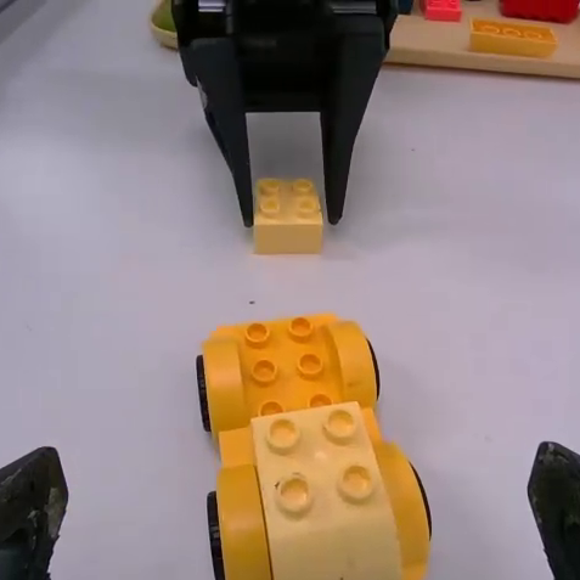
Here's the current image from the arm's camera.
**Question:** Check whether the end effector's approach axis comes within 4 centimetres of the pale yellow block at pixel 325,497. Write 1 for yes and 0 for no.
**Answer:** 1

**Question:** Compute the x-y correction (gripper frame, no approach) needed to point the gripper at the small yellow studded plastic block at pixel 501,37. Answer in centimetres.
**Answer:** right by 15.1 centimetres, then up by 9.4 centimetres

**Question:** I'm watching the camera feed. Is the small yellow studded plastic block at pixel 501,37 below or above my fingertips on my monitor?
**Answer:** above

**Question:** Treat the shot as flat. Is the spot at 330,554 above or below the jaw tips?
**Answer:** below

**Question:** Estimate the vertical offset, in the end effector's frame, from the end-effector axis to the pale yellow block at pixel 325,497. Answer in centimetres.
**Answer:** down by 2.5 centimetres

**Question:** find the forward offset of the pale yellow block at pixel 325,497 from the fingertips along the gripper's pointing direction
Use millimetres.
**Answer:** approx. 16 millimetres

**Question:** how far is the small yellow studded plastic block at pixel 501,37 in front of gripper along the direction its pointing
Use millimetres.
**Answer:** approx. 333 millimetres

